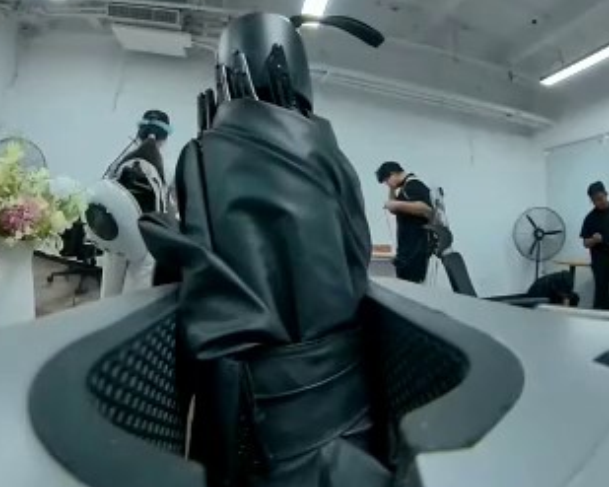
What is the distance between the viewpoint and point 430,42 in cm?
329.2

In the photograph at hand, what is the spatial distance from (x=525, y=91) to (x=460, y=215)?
2.40 m

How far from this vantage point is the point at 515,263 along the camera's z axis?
13.545 feet

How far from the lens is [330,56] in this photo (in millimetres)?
3111

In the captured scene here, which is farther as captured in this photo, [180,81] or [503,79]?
[503,79]

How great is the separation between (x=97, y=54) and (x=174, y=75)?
111.5 centimetres

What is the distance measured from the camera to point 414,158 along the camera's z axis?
3601 millimetres

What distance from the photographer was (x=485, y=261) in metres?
3.97

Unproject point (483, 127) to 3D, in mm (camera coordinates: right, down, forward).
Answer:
(2653, -1502, 3810)

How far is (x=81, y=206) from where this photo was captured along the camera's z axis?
43.8 cm

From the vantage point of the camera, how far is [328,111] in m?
3.31

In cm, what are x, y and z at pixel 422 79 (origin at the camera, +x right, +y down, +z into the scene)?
(164.4, -205.7, 343.6)

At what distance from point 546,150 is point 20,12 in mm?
7675

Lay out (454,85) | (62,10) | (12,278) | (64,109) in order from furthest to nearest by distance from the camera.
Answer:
(454,85)
(64,109)
(62,10)
(12,278)

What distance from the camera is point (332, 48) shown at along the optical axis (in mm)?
3089

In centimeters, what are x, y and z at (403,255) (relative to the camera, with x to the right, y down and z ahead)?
(81.4, 12.0, 253.2)

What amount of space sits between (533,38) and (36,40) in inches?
266.90

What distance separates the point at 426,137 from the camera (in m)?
3.61

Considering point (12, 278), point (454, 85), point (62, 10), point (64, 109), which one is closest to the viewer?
point (12, 278)

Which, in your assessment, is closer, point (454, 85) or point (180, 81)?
point (180, 81)

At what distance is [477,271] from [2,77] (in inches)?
266.22

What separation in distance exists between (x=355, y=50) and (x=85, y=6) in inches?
131.62

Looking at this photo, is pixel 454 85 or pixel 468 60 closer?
pixel 468 60
